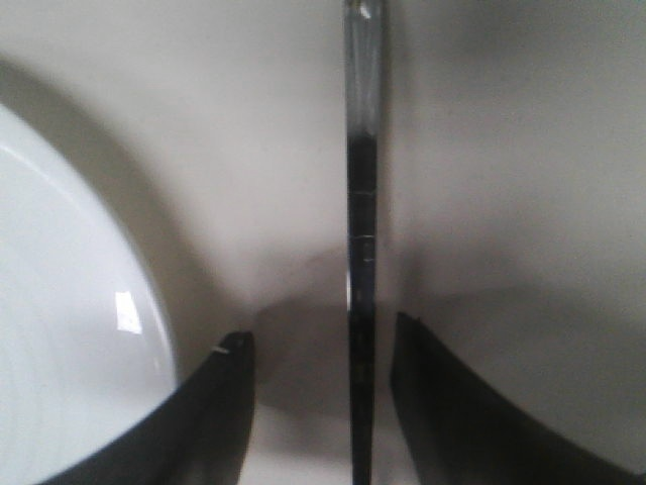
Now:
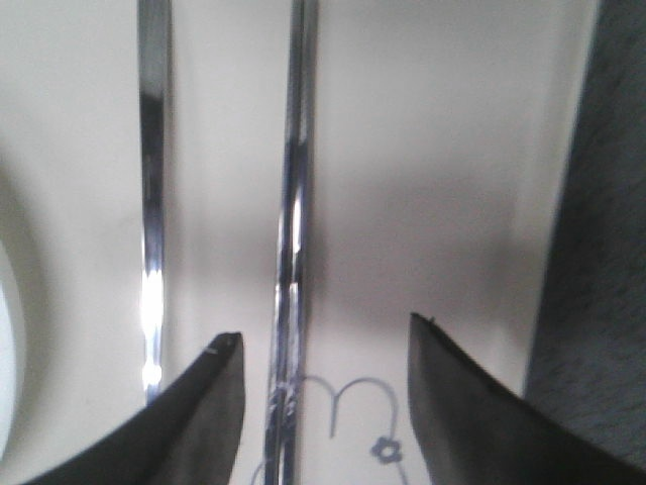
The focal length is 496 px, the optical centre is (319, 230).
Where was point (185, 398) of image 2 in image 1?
on the gripper
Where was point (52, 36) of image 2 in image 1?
[221, 28]
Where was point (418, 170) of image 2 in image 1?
out of view
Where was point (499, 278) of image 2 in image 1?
out of view
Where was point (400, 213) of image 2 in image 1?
out of view
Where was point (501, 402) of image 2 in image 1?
on the gripper
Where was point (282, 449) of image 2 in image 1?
out of view
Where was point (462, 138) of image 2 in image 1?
out of view
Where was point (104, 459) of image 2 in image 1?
on the gripper
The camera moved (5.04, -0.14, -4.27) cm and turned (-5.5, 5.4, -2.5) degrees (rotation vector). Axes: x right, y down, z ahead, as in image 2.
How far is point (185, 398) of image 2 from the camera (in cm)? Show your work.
Match in image 1: it moves with the camera, so can't triangulate
Depth by eye: about 8.4 cm
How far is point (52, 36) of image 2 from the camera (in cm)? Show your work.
Match in image 1: (221, 28)
Lens distortion: small
Without the rotation = (221, 28) rotated by (5.5, -5.4, 2.5) degrees = (176, -41)
Disparity in x = 176 - 52 = 124 px
Pixels from centre = 176 - 319 = -143 px
Depth = (focal length * move right - pixels from centre * move ahead) / disparity = (496 * 5.04 - (-143) * (-4.27)) / 124 = (2499.84 - 610.61) / 124 = 1889.23 / 124 = 15.2 cm
